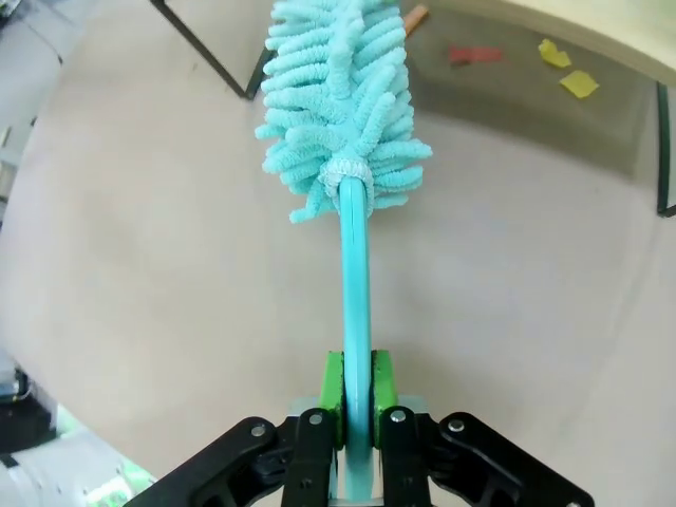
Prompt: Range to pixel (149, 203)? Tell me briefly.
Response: The camera is 37.7 centimeters from pixel (149, 203).

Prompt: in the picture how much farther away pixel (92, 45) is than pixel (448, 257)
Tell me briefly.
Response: It's 20.8 centimeters deeper.

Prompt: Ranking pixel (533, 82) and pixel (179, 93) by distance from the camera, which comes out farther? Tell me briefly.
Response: Pixel (179, 93) is further away.

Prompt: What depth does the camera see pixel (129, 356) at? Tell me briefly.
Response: Looks like 36.8 centimeters.

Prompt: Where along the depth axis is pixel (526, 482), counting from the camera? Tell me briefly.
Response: Estimated at 7.1 centimeters.

